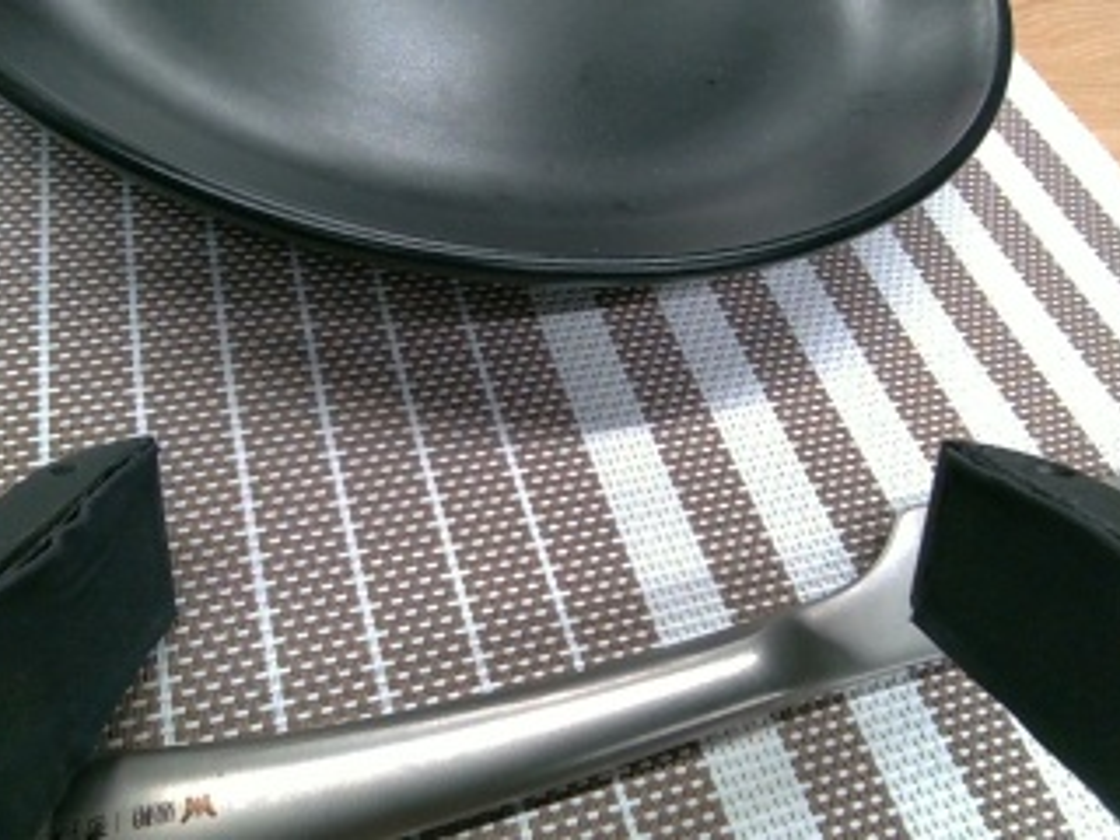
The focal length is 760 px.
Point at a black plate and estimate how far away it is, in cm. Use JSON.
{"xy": [484, 120], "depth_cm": 14.0}
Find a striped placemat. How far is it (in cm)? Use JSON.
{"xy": [400, 435], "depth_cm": 11.3}
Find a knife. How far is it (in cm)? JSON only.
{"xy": [519, 736], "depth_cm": 9.0}
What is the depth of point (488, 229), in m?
0.11
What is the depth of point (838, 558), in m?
0.11
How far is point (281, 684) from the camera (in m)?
0.09
